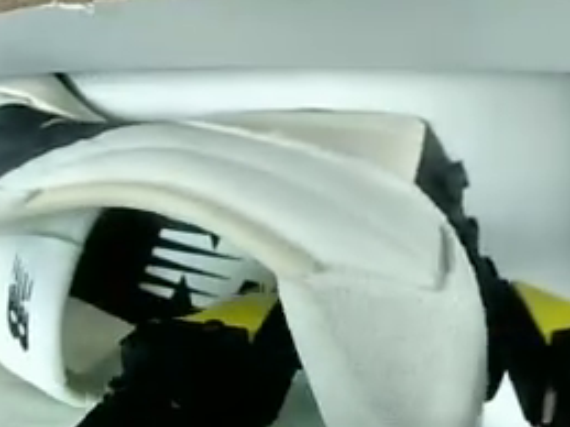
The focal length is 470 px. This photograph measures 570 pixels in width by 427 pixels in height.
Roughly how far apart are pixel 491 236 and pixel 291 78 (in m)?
0.086

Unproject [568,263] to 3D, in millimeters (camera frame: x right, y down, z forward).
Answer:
(97, 22, 142)

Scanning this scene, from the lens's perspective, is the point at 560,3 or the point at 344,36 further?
the point at 344,36

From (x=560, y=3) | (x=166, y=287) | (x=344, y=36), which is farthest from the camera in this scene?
(x=166, y=287)

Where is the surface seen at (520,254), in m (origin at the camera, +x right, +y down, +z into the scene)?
(0.079, 0.017, 0.145)

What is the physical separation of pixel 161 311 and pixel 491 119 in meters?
0.123

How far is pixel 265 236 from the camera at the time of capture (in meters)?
0.089

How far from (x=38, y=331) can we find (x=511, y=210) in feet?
0.484

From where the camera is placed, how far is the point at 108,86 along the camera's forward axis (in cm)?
16.9

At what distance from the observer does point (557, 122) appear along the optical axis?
0.132 meters

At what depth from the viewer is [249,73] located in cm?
15.2

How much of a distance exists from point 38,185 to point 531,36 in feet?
0.331

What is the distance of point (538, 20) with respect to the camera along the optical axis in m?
0.055

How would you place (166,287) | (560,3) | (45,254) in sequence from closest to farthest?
(560,3) < (45,254) < (166,287)

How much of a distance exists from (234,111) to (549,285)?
0.127 meters

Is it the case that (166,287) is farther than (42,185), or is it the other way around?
(166,287)

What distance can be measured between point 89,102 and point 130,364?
12.2 centimetres

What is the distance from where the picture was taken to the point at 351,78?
14.5 centimetres

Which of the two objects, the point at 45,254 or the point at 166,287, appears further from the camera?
the point at 166,287

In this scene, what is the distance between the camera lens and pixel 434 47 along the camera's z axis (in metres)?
0.077

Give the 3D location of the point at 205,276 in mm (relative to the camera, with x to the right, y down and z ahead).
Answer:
(-23, 19, 134)

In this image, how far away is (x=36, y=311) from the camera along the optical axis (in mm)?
105

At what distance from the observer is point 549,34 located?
6.1cm
